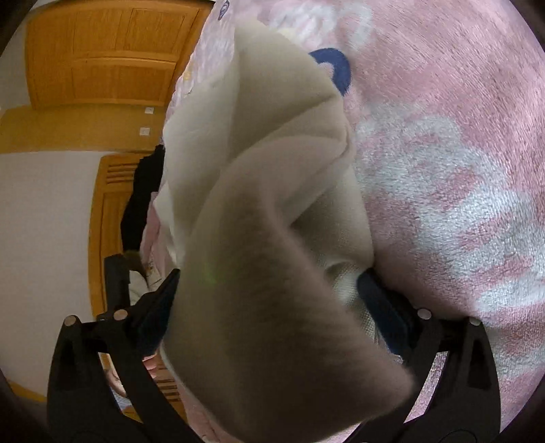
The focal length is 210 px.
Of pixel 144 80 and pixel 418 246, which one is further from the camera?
pixel 144 80

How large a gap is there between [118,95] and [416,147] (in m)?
2.145

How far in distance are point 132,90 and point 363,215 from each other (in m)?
2.045

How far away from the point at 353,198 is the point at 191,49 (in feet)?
5.663

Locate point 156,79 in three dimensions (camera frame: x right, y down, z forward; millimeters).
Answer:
(-954, -1118, 1280)

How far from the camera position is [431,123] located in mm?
56

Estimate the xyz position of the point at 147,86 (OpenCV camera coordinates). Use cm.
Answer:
(-106.3, -108.9, 131.7)

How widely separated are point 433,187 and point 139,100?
2114 millimetres

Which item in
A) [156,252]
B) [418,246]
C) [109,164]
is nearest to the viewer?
[418,246]

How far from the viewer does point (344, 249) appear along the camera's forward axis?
0.321 ft

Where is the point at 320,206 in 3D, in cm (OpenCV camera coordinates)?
(2.4, -0.4, 10.3)

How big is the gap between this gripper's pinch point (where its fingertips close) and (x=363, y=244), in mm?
60

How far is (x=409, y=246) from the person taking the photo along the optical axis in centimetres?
6.9

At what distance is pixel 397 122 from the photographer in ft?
0.229

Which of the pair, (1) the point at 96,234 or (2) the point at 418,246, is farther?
(1) the point at 96,234

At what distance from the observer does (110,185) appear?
118.6cm

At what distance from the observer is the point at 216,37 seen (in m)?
0.335

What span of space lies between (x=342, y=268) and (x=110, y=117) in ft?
7.113

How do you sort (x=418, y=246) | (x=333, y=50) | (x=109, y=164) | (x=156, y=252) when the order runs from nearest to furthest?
(x=418, y=246) < (x=333, y=50) < (x=156, y=252) < (x=109, y=164)

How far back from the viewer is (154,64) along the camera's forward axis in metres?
1.146

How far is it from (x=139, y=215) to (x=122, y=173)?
1.903 ft

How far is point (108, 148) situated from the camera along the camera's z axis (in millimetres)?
1279

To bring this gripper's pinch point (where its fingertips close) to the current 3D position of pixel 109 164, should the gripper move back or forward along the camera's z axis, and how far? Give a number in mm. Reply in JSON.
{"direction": "forward", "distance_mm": 1105}

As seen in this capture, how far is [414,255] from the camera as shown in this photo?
6.8 cm

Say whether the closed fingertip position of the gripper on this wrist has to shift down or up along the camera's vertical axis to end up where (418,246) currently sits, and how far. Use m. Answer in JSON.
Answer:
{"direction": "up", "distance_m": 0.024}

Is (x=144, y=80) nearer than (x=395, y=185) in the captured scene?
No

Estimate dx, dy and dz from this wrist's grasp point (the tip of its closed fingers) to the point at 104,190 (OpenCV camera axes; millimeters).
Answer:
(-1202, -204, 1017)
